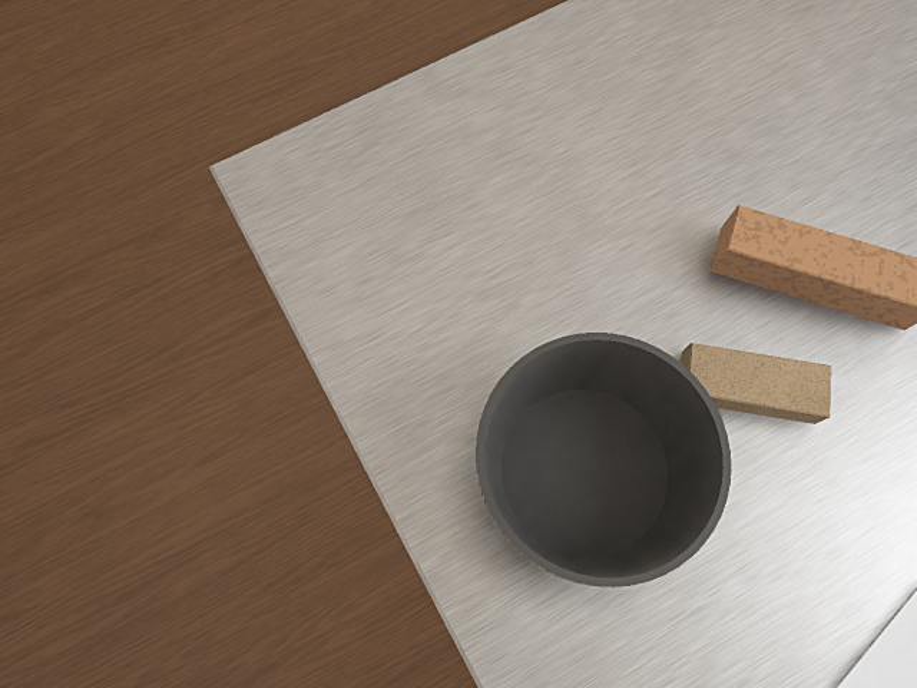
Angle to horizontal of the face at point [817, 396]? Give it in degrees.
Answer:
0°
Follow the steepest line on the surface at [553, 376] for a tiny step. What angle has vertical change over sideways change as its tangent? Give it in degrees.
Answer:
73°
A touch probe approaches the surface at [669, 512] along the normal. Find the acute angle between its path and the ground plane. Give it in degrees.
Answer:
23°
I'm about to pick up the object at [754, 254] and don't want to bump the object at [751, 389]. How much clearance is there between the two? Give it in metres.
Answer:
0.037 m
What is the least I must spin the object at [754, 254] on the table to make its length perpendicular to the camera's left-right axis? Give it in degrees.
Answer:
72°
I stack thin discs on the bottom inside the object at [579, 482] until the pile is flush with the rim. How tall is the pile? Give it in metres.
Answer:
0.048 m
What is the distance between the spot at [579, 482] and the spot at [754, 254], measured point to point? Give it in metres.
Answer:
0.137 m
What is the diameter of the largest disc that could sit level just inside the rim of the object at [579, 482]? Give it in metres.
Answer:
0.097 m
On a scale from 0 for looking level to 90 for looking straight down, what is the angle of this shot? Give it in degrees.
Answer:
72°
